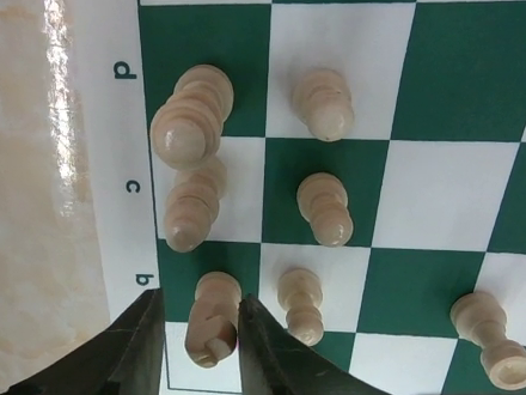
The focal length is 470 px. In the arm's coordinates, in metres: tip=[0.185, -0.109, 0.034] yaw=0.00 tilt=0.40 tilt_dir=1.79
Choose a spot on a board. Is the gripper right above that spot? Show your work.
Board: at (450, 48)
Going straight down, the gripper lands at: (198, 306)
Offset right in the image ≈ 0.067 m
Offset up in the image ≈ 0.075 m
Image right, in the arm's axes = (cos(yaw), sin(yaw)) = (cos(0.00), sin(0.00)) = (1.000, 0.000)
Image up, in the arm's axes = (-sin(yaw), cos(yaw)) = (0.000, 1.000)
Move = offset right · image right + offset up · image up = 0.067 · (1.000, 0.000) + 0.075 · (0.000, 1.000) = (0.067, 0.075) m
New position = tip + move = (0.185, -0.109) + (0.067, 0.075) = (0.252, -0.034) m
Distance to move = √(0.067² + 0.075²) = 0.101 m
Lined up (within 0.02 m)? 0.101 ≥ 0.02, so no
